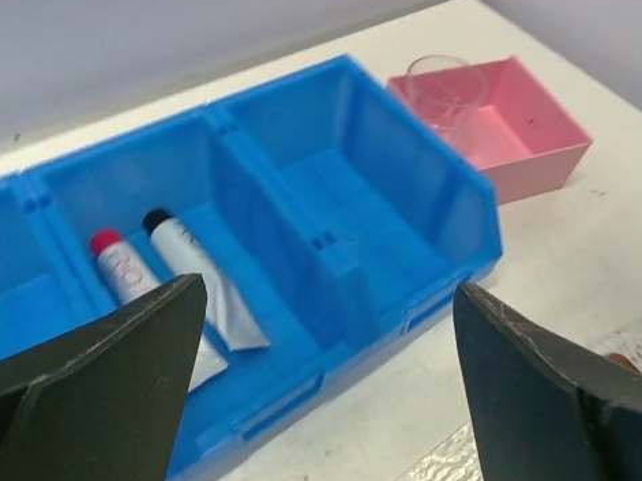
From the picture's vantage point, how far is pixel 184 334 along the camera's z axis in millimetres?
136

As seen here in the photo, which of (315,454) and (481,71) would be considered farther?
(481,71)

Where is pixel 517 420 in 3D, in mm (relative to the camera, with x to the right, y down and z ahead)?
(34, 32, 93)

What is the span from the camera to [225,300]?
1.432 ft

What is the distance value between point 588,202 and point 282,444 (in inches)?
16.52

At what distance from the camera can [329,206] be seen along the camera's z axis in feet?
1.779

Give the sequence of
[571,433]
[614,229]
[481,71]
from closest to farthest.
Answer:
[571,433] → [614,229] → [481,71]

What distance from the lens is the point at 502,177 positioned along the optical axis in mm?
521

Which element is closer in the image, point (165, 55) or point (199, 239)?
point (199, 239)

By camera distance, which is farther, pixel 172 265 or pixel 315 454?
pixel 172 265

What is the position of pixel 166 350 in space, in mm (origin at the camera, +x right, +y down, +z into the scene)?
(-35, 25, 123)

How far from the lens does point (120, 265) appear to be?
44.5cm

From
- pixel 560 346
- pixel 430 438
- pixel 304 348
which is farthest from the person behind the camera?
pixel 304 348

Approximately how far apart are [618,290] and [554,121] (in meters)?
0.192

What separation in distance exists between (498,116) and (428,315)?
323 mm

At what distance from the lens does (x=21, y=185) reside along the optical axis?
385mm

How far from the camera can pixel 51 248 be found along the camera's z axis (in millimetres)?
358

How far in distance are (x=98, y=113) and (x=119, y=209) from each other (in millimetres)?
201

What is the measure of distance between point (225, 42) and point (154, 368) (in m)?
0.624

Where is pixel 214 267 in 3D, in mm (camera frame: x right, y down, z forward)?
(-88, 23, 451)

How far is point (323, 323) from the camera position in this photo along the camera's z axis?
1.377 ft

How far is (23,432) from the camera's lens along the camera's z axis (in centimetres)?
7.0

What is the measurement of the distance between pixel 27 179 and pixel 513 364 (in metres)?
0.389
